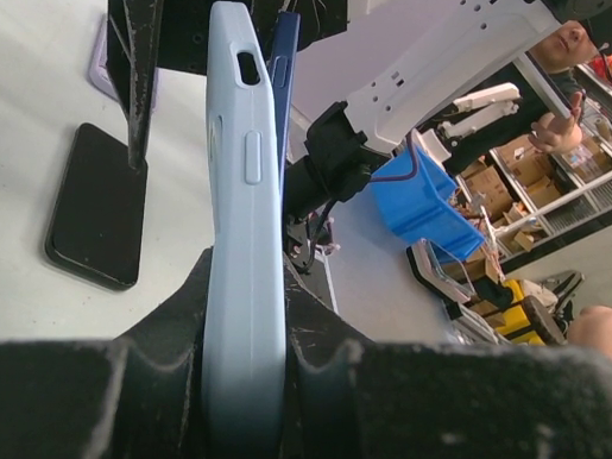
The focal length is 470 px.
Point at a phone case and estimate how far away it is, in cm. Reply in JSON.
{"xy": [244, 329], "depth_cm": 8.5}
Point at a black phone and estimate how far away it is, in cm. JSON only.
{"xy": [94, 238], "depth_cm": 33.9}
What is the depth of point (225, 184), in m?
0.10
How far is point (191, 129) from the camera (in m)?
0.55
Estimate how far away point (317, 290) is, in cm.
53.9
